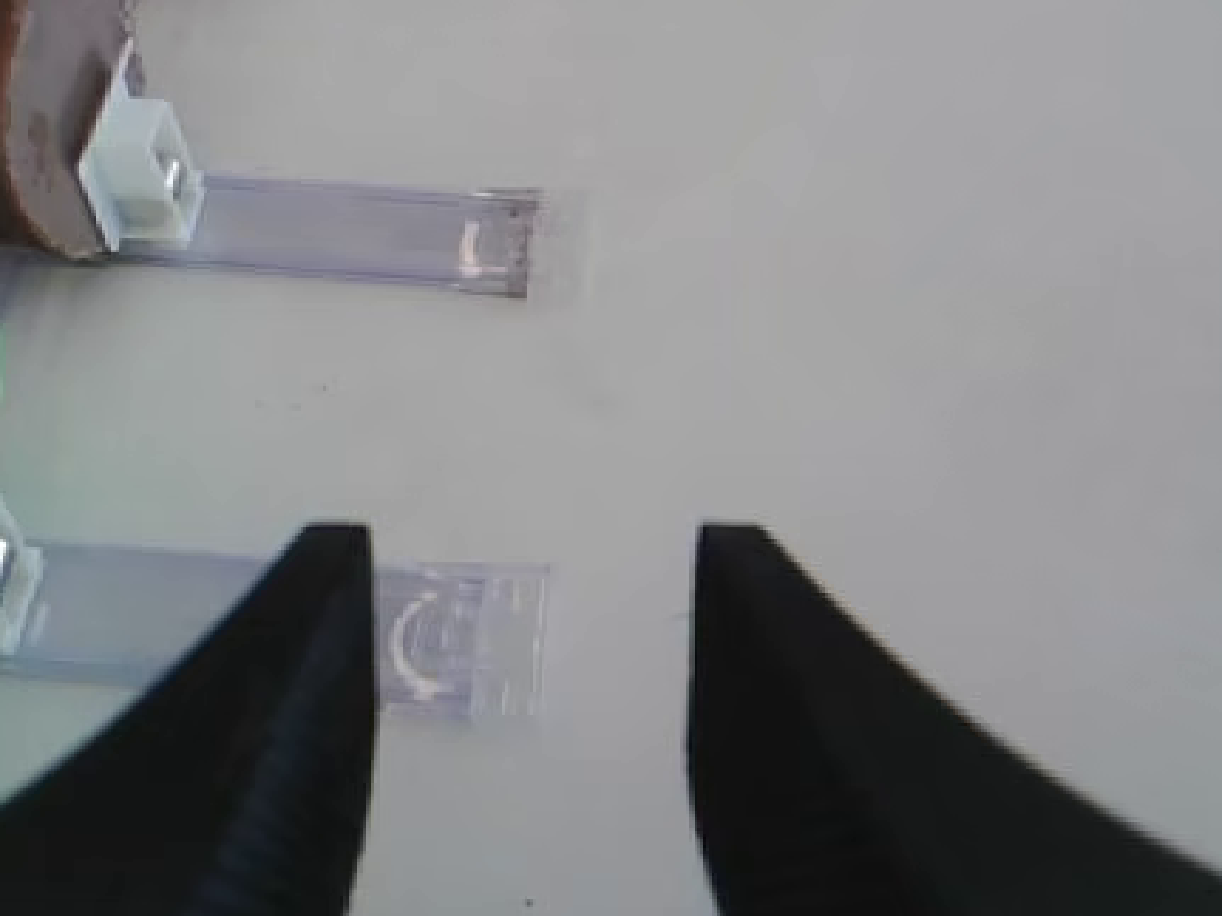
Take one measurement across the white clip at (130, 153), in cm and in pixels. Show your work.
Real span: about 2.9 cm
Opposite edges: (77, 175), (180, 133)
Span in pixels = sqrt((180 - 77)^2 + (175 - 133)^2) = 111 px
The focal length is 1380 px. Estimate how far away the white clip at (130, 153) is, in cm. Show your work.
Distance = focal length * real span / span in pixels = 1380 * 2.9 / 111 = 36.1 cm
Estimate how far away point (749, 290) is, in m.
0.372
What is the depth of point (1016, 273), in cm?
37.9
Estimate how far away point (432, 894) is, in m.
0.281
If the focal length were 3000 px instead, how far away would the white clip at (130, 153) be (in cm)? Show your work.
Distance = focal length * real span / span in pixels = 3000 * 2.9 / 111 = 78.4 cm
